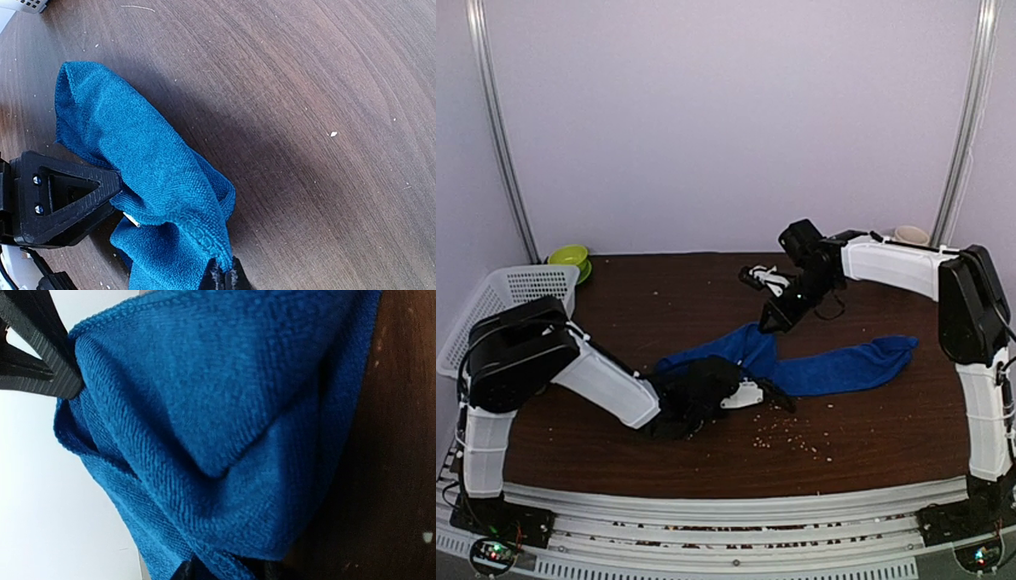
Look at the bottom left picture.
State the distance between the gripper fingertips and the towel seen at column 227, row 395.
0.075 meters
